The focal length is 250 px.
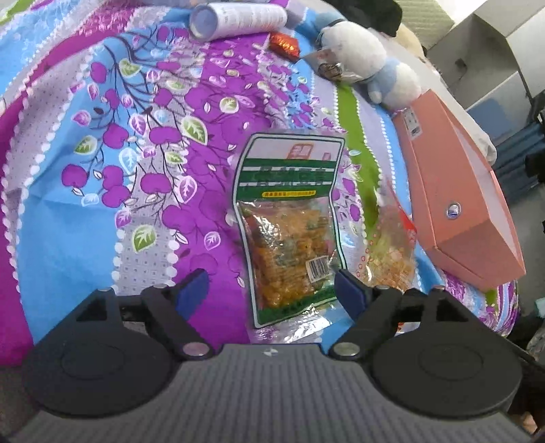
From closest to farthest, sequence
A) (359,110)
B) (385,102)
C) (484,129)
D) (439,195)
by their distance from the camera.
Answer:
(439,195) < (359,110) < (385,102) < (484,129)

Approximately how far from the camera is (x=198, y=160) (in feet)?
0.66

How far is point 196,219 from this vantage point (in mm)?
178

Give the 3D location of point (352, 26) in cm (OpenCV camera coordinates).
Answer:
(15.4, -36.6, 37.9)

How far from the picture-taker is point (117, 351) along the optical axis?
51mm

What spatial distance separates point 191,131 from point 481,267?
1.521ft

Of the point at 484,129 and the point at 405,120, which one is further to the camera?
the point at 484,129

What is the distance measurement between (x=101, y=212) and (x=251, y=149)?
0.11m

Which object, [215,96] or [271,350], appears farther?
[215,96]

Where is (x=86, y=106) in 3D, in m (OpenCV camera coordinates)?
(-0.132, -0.077, 0.133)

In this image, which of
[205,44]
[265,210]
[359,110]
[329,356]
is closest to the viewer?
[329,356]

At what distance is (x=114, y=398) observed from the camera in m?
0.04

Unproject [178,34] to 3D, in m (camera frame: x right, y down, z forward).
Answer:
(-0.122, -0.233, 0.253)

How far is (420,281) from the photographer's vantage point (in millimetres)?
289

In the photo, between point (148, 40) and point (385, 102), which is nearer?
point (148, 40)

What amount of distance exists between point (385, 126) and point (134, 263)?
17.73 inches

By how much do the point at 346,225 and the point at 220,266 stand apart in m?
0.13

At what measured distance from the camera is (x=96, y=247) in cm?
13.2

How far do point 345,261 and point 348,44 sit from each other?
389mm

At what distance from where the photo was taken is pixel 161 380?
0.148 ft

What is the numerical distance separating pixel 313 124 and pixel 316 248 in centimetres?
18.7

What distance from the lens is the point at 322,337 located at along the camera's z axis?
0.611 ft

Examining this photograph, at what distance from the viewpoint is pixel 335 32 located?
1.251 ft
